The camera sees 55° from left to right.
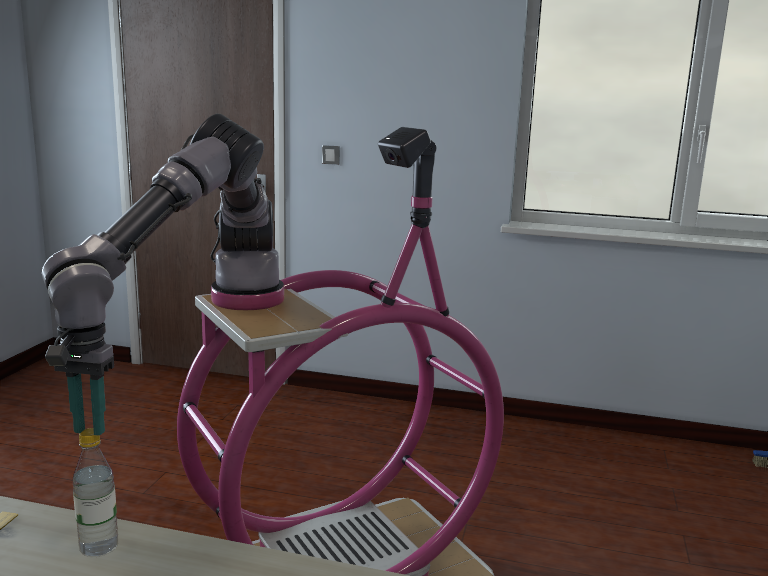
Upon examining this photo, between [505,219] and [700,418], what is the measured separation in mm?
1266

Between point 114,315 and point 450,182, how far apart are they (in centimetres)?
198.5

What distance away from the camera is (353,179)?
11.338ft

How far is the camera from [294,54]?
11.064ft

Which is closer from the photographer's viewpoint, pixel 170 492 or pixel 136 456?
pixel 170 492

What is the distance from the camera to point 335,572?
1.214m

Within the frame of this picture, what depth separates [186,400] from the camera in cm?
189.4

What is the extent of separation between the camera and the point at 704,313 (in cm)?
321.3

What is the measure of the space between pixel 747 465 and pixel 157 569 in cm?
275.8

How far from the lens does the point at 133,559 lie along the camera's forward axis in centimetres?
123.0

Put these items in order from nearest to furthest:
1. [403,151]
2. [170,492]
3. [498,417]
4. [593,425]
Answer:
[403,151], [498,417], [170,492], [593,425]

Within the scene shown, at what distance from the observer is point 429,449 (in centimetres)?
319.9

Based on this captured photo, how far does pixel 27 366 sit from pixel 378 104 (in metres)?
2.343

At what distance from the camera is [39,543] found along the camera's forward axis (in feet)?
4.143

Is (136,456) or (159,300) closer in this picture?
(136,456)

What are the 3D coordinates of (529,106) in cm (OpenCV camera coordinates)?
(64.4, -80.4, 325.4)

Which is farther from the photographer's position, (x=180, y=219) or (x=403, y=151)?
(x=180, y=219)

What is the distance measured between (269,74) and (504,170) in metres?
1.181

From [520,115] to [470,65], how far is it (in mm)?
316

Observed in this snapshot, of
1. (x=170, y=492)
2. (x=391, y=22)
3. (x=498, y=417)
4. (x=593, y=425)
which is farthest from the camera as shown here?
(x=593, y=425)

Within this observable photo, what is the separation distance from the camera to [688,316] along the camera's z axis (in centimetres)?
323.3

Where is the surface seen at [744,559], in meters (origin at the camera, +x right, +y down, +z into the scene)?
(1.237, 0.932, 2.521)

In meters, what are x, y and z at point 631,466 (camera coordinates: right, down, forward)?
(1.049, 0.756, 3.112)
